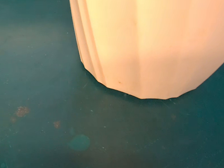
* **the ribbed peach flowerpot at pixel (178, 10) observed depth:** 5 inches
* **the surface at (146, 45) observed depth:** 6 inches
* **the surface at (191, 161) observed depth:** 7 inches
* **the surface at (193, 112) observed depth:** 9 inches
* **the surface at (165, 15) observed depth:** 5 inches
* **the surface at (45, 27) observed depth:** 11 inches
